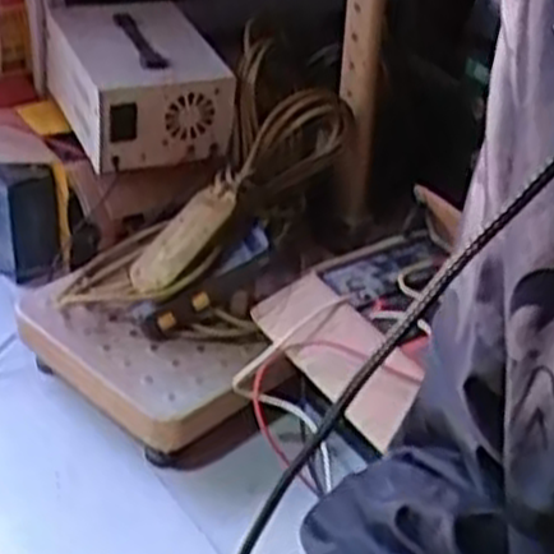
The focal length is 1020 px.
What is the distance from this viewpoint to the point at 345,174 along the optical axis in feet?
4.69

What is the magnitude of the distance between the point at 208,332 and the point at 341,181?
0.994 ft

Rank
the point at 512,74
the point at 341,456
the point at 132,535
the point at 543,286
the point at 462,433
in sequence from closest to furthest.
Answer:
the point at 543,286 < the point at 512,74 < the point at 462,433 < the point at 132,535 < the point at 341,456

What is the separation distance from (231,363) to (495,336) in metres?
0.91

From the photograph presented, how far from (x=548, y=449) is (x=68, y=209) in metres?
1.22

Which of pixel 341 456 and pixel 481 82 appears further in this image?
pixel 481 82

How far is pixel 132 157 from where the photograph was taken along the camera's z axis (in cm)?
141.0

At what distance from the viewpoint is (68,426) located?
1.28 m

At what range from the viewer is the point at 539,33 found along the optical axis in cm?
28.7

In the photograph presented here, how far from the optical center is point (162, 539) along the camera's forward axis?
1.14 metres

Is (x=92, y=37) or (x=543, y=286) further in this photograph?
(x=92, y=37)

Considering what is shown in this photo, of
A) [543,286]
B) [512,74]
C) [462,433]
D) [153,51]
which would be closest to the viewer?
[543,286]

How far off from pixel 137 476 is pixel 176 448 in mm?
56

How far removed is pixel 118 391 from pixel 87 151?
0.41 metres

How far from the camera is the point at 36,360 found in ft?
4.43

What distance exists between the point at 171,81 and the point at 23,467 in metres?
0.53

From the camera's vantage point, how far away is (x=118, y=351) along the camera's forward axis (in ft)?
4.16

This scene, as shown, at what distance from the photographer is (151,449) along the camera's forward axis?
1.22 meters

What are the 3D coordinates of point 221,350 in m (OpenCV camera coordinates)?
(-0.067, 0.089, 1.254)

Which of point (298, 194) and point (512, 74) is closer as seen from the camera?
point (512, 74)

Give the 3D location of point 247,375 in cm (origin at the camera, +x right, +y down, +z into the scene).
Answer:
(-3.4, 11.4, 118.7)

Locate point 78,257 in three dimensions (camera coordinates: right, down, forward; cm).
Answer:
(-27.1, -2.8, 141.7)

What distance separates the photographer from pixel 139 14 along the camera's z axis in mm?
1502
